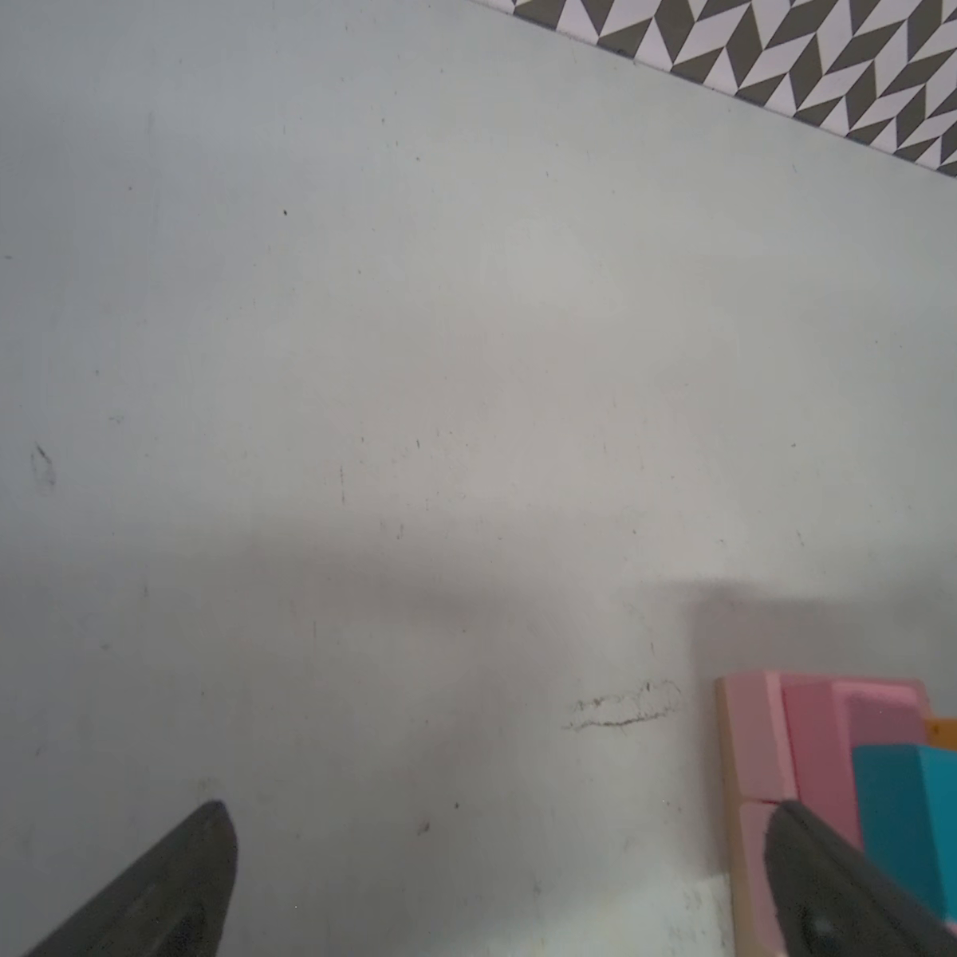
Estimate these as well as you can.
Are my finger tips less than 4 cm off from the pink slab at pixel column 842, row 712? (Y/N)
N.
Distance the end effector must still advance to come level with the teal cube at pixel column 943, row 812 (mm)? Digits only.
9
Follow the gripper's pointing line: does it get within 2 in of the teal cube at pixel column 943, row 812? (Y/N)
N.
